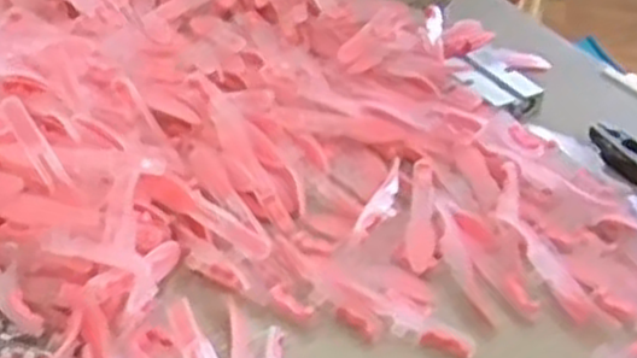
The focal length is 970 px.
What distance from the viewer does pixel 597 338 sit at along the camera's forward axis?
456mm

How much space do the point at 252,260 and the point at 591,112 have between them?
0.279 metres

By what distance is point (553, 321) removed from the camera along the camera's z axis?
0.465 meters

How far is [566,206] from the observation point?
51.9cm

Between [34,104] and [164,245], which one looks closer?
[164,245]

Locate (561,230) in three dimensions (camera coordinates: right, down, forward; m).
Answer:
(0.127, 0.027, 0.510)

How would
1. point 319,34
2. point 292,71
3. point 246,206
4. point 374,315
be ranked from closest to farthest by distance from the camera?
point 374,315, point 246,206, point 292,71, point 319,34

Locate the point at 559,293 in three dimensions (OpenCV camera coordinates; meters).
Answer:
(0.117, 0.055, 0.474)

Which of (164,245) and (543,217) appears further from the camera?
(543,217)

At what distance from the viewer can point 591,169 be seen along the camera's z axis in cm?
55.4

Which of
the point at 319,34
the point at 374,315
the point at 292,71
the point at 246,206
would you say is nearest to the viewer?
the point at 374,315

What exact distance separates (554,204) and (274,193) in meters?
0.150

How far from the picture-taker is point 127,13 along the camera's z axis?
2.073ft

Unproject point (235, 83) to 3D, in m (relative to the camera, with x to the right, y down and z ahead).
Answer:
(-0.051, -0.059, 0.589)

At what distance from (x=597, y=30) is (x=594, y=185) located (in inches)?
73.45

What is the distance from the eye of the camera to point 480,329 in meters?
0.457

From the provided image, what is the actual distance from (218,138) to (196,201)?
0.047m

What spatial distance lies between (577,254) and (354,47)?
0.631 ft

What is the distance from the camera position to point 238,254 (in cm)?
47.4

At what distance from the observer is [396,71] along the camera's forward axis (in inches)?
23.66

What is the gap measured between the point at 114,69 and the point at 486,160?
0.708ft

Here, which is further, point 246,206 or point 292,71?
point 292,71

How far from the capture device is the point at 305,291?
461 mm
